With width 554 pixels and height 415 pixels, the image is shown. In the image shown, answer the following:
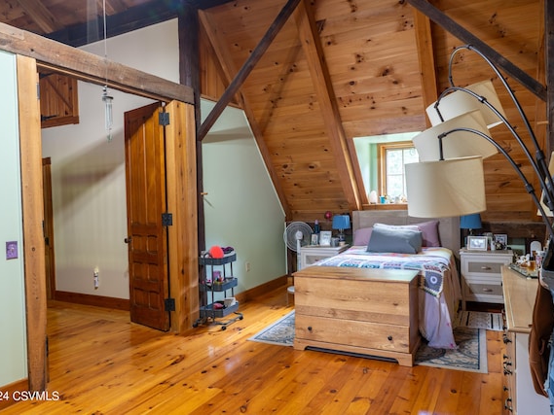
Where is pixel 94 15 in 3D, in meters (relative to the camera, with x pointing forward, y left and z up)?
(4.83, 2.13, 2.25)

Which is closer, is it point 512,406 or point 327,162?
point 512,406

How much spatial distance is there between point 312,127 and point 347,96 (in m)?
0.60

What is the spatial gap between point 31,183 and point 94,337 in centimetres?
182

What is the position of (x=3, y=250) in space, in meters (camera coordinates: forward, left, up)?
(2.62, 1.72, -0.27)

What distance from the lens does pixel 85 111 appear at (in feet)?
16.6

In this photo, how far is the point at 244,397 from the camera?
2.67 metres

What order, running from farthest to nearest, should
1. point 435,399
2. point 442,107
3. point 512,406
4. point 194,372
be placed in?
1. point 194,372
2. point 435,399
3. point 512,406
4. point 442,107

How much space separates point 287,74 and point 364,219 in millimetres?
2133

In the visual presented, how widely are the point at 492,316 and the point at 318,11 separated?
11.8 feet

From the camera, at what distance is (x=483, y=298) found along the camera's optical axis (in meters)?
4.47

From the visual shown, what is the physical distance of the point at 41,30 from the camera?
16.8 feet

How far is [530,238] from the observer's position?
4703 mm

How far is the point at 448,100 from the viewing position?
1.60m

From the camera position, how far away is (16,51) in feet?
8.80

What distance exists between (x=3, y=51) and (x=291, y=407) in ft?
9.42

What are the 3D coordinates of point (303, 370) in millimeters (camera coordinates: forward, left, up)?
(3057, -197, -1221)

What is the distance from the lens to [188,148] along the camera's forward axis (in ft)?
13.4

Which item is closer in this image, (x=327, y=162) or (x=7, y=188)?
(x=7, y=188)

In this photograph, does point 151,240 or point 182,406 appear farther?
point 151,240

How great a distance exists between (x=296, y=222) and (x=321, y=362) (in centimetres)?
272

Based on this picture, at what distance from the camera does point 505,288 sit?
2.35m

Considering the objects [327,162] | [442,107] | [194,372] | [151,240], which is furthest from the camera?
[327,162]
